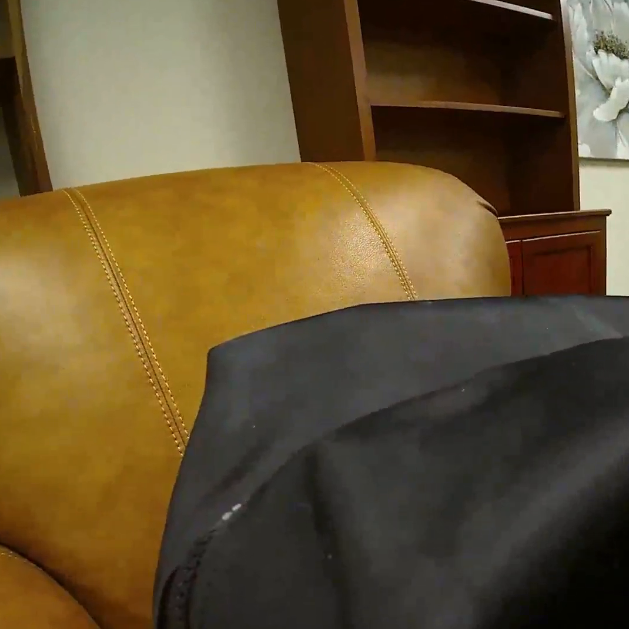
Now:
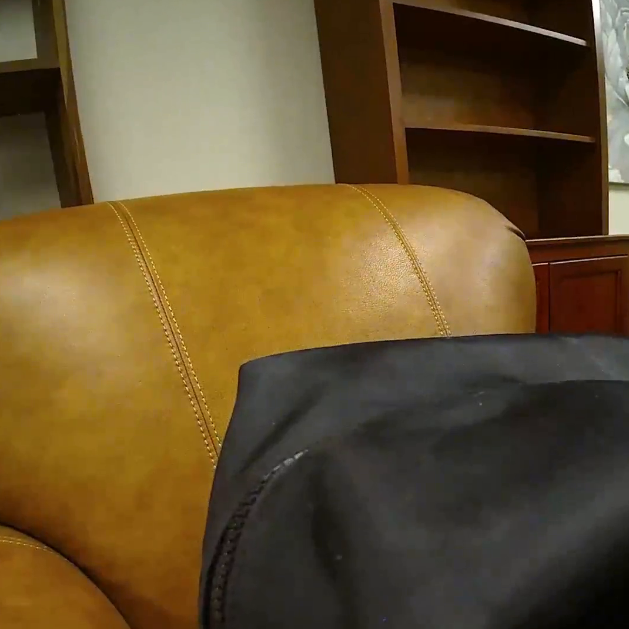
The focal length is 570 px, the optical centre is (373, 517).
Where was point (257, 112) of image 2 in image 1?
[218, 94]
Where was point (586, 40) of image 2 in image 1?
[553, 14]
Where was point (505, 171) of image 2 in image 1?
[473, 148]
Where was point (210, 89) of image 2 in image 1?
[169, 72]
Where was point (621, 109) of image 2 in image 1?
[589, 83]
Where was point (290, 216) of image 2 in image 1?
[253, 196]
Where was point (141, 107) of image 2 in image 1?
[100, 94]
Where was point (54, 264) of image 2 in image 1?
[7, 256]
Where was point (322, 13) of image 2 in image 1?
out of view
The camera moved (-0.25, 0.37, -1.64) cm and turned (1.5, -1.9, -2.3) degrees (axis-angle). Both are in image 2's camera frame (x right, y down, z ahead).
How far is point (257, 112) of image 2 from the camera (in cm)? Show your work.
Same point in image 1: (218, 94)
Lens distortion: too large to triangulate
Estimated depth ≈ 146.0 cm
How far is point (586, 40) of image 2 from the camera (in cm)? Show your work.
Same point in image 1: (553, 14)
Lens distortion: too large to triangulate
Estimated depth ≈ 166.7 cm
